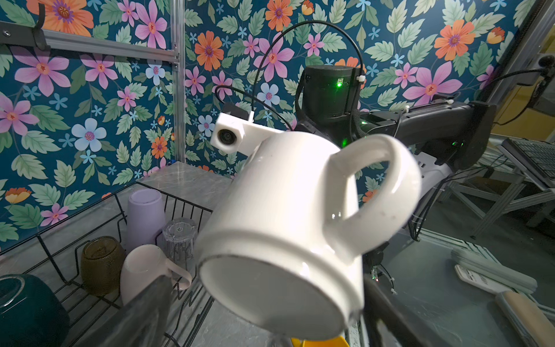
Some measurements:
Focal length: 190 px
[INFO] fingertips to the cream-white ceramic mug at (x=147, y=263): 0.302 metres.
[INFO] the lilac tumbler at (x=145, y=207) ahead of fingertips along the approach axis: 0.262 metres.
[INFO] the lilac tumbler at (x=145, y=207) side-to-side offset from the gripper axis: 0.238 metres left.
